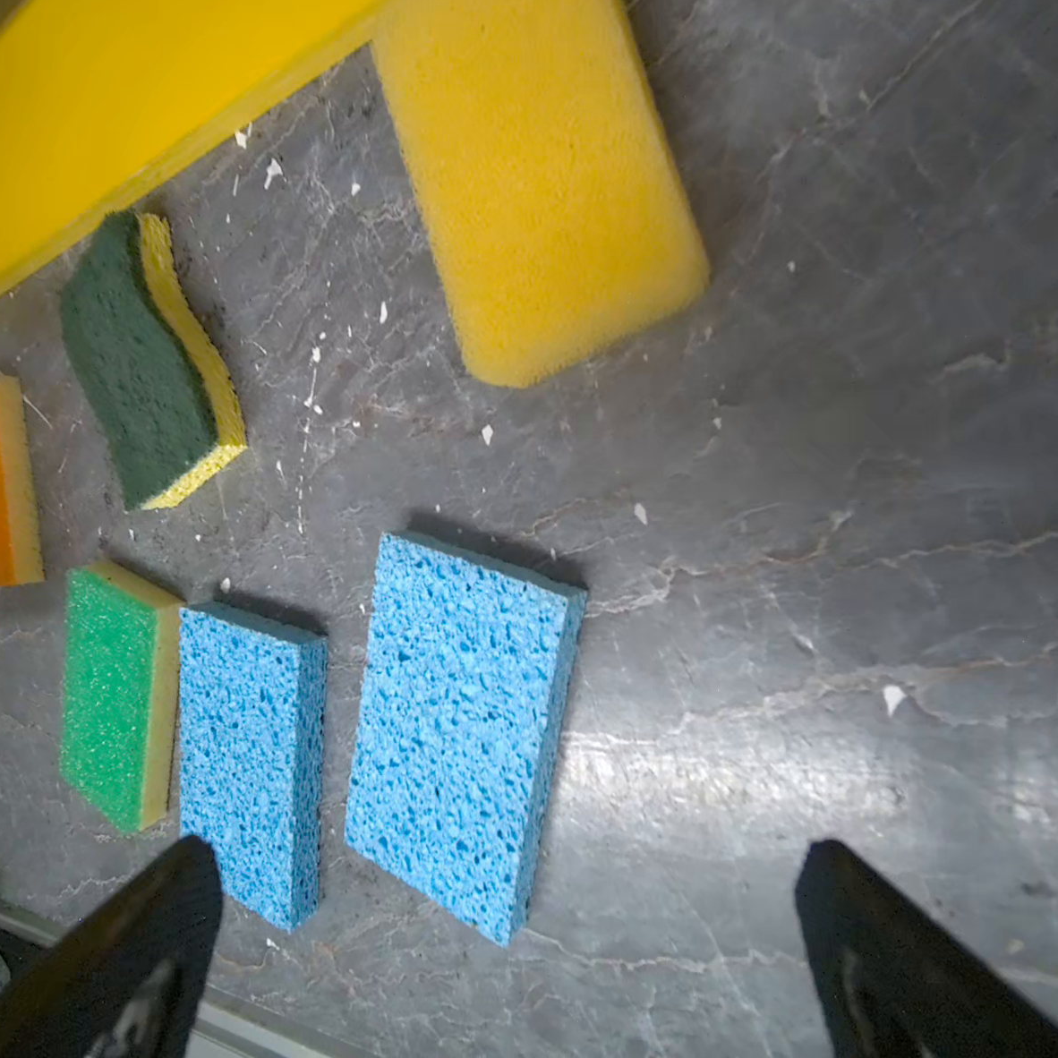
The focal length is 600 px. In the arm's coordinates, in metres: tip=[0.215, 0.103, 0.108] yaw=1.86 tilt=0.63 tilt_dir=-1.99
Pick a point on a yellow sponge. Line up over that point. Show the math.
Yellow sponge: at (552, 198)
Where the gripper would land: (681, 679)
Error right in the picture ≈ -0.030 m
Error up in the picture ≈ 0.127 m
Picture right, in the arm's axes = (cos(yaw), sin(yaw)) = (cos(1.86), sin(1.86)) = (-0.285, 0.958)
Picture up, in the arm's axes = (-sin(yaw), cos(yaw)) = (-0.958, -0.285)
Move = error right × picture right + error up × picture up = -0.030 × (-0.285, 0.958) + 0.127 × (-0.958, -0.285) = (-0.113, -0.065) m
Target = tip + move = (0.215, 0.103) + (-0.113, -0.065) = (0.102, 0.038) m
Length of the move = √((-0.113)² + (-0.065)²) = 0.130 m
Lined up already (within 0.02 m)? 0.130 ≥ 0.02, so no
